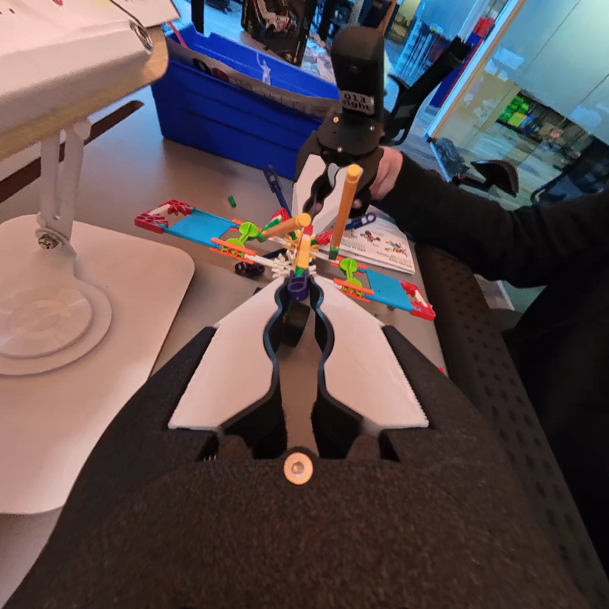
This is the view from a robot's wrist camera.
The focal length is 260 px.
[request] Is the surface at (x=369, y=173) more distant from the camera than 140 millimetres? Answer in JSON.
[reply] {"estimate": true}
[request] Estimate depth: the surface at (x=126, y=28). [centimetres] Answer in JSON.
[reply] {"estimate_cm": 12.6}
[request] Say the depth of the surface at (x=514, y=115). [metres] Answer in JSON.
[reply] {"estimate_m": 3.497}
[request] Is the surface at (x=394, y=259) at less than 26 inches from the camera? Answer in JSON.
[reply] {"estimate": true}
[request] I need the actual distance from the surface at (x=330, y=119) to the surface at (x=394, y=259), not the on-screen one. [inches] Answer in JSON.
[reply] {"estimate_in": 8.0}
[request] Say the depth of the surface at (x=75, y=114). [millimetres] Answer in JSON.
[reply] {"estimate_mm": 120}
